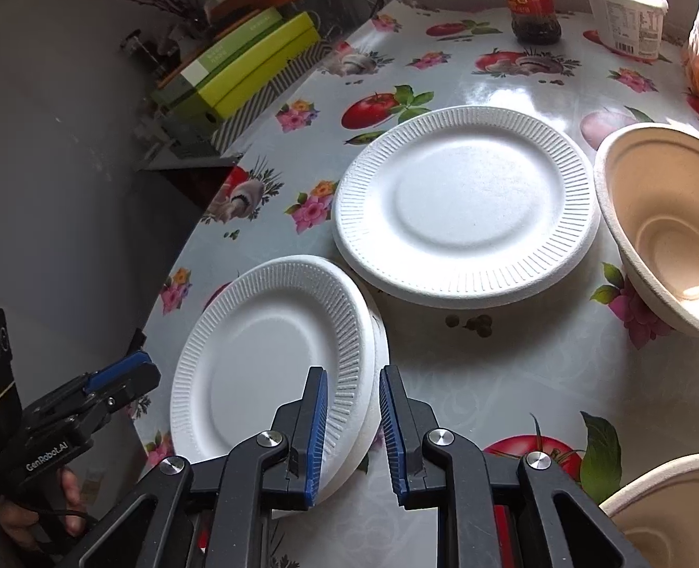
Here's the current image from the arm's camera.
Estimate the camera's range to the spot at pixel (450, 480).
6.2 cm
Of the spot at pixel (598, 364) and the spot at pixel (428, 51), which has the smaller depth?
The spot at pixel (598, 364)
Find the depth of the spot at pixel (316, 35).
48.4 cm
